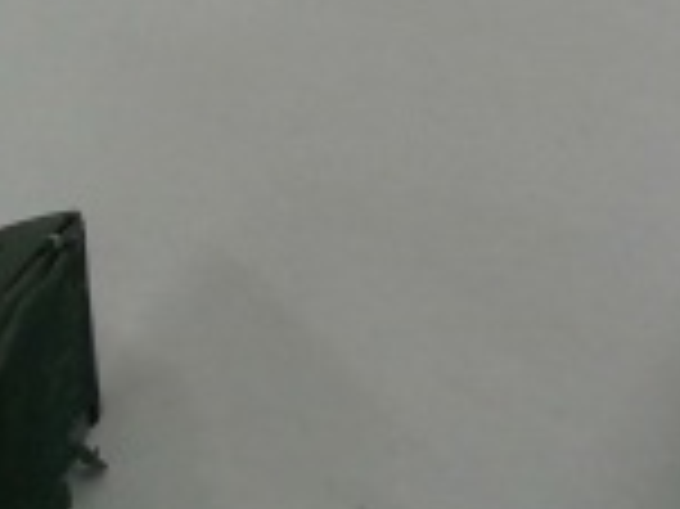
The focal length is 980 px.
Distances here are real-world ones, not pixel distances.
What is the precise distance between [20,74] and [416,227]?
0.055m

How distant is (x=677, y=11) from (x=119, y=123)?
0.243 feet

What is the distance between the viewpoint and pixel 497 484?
10.0 cm

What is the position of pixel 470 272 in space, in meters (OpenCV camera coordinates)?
(0.015, 0.002, 0.111)

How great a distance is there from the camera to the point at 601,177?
0.116m

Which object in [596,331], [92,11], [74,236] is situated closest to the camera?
[74,236]

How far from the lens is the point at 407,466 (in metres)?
0.101

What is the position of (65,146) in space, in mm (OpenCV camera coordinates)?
(-33, -13, 120)

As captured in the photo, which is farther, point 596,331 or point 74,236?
point 596,331

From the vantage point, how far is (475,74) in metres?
0.123

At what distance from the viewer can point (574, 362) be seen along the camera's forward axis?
106 mm

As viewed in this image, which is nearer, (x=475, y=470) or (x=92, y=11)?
(x=475, y=470)

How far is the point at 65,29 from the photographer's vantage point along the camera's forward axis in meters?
0.128

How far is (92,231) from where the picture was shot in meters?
0.115

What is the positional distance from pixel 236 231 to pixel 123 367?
20 millimetres

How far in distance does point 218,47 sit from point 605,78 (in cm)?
5.0

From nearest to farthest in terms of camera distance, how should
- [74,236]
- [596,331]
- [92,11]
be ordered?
[74,236]
[596,331]
[92,11]

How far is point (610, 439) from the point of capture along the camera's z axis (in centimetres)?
10.2

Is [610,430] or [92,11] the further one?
[92,11]

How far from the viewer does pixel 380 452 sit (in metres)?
0.102

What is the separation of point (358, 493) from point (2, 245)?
4.3 cm

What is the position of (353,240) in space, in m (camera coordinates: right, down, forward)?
(0.002, -0.002, 0.113)

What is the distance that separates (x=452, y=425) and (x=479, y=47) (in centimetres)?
5.0
